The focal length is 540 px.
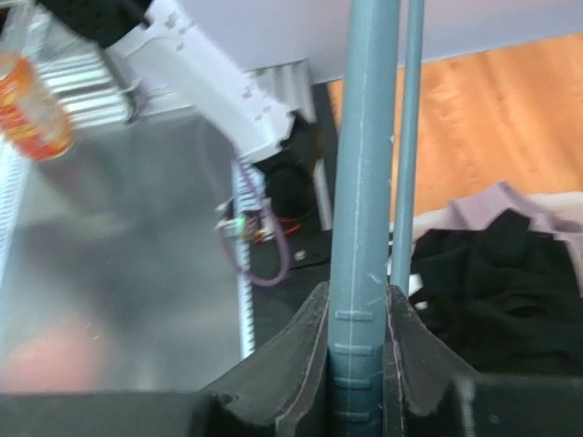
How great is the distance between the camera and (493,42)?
0.912m

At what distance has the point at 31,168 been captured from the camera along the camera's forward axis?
3.013 ft

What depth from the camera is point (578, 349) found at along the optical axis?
0.397 m

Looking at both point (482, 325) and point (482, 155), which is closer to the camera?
point (482, 325)

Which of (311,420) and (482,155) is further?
(482,155)

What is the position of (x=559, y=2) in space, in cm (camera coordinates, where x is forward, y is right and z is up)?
(85.7, 44.8, 36.3)

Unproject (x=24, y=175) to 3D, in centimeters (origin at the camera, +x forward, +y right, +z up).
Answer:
(91.1, -42.1, 6.8)

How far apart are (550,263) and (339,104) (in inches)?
19.07

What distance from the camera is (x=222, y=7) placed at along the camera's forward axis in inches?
33.68

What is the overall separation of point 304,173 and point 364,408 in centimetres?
54.3

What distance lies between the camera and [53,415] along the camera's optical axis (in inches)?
1.38

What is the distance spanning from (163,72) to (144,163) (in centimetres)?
33.9

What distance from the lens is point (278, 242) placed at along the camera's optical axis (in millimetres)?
711

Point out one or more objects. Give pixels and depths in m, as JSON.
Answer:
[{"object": "bar", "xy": [369, 120], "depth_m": 0.118}, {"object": "bottle", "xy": [17, 107], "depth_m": 0.824}]

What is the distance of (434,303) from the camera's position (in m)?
0.480

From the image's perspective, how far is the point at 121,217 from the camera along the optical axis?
32.19 inches

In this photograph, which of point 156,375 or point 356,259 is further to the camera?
point 156,375

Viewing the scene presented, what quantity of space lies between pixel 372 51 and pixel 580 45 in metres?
0.882
